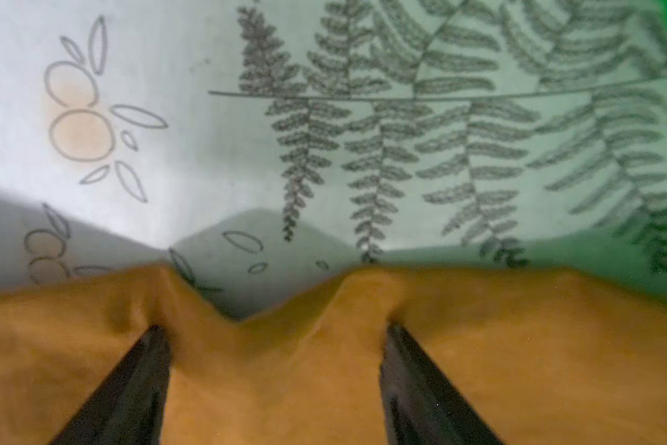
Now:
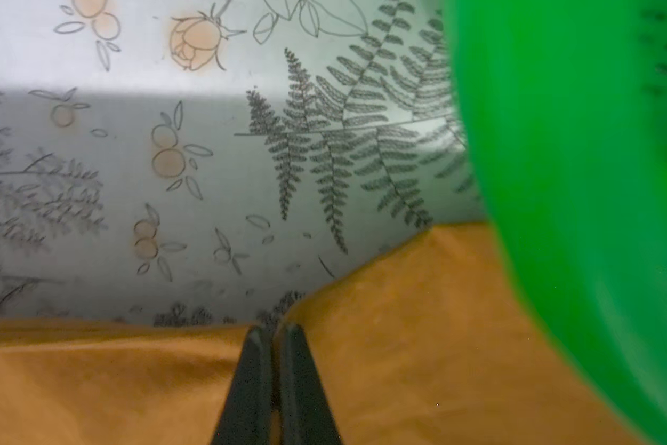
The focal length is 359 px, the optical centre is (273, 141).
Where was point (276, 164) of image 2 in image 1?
[284, 151]
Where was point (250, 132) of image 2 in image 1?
[241, 91]
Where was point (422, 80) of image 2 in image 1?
[574, 20]
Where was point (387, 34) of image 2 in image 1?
out of view
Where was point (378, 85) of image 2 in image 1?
[493, 20]
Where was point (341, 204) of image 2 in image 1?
[385, 221]
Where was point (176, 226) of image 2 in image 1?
[100, 241]
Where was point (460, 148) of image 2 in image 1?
[600, 145]
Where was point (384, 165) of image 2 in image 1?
[468, 165]
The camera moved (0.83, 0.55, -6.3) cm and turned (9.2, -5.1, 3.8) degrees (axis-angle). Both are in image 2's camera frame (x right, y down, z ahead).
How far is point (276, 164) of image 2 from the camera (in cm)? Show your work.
In image 1: (284, 151)
Lens distortion: small
Corrected for the turn = (284, 151) rotated by (-9.2, 5.1, -3.8) degrees = (319, 208)
Disparity in y = 208 - 164 = 44 px
Pixels from centre = 208 - 141 = 67 px
Depth = (focal length * move down - pixels from centre * move ahead) / disparity = (359 * 0.55 - 67 * (-6.3)) / 44 = (197.45 - (-422.1)) / 44 = 619.55 / 44 = 14.1 cm
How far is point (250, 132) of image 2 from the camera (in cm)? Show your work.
In image 1: (241, 91)
Lens distortion: small
Corrected for the turn = (241, 91) rotated by (-9.2, 5.1, -3.8) degrees = (272, 150)
Disparity in x = 272 - 250 = 22 px
Pixels from centre = 272 - 273 = -1 px
Depth = (focal length * move right - pixels from centre * move ahead) / disparity = (359 * 0.83 - (-1) * (-6.3)) / 22 = (297.97 - 6.3) / 22 = 291.67 / 22 = 13.3 cm
